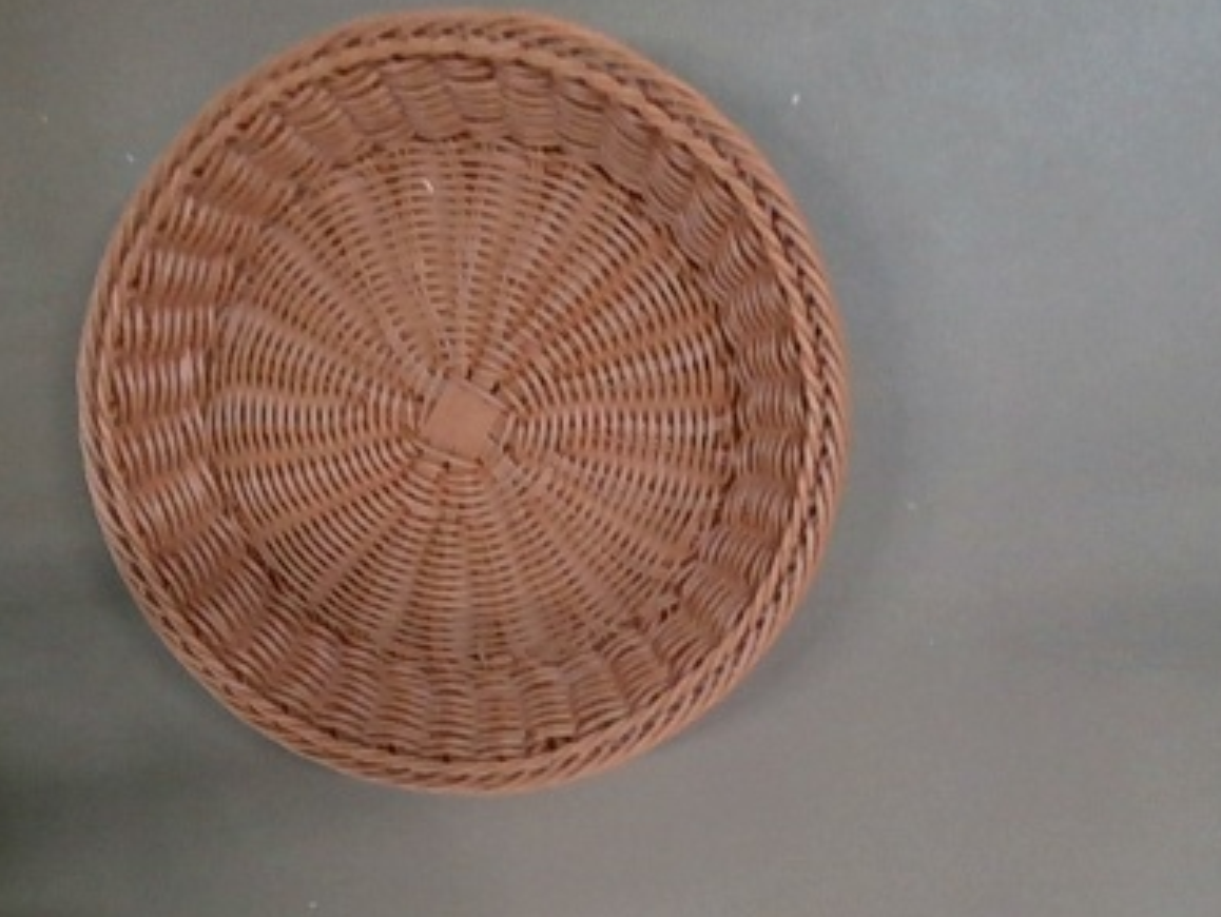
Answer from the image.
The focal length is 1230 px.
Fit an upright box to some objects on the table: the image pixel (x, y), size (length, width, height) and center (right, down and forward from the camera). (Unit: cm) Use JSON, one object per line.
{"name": "brown wicker basket", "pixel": [463, 393], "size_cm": [28.3, 28.1, 5.9], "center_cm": [-6.3, -1.4, 49.1]}

